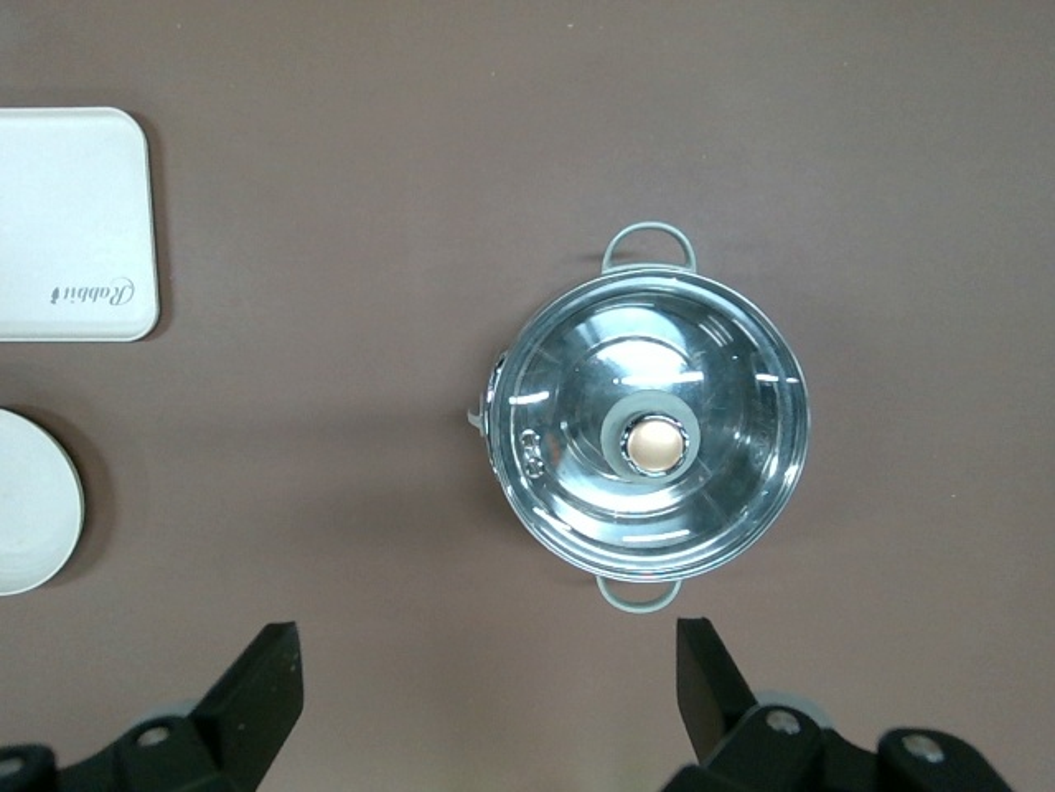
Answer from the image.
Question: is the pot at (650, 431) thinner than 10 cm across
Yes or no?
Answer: No.

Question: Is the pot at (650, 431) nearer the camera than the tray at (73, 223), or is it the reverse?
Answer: The pot.

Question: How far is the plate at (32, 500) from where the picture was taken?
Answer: 64.8 cm.

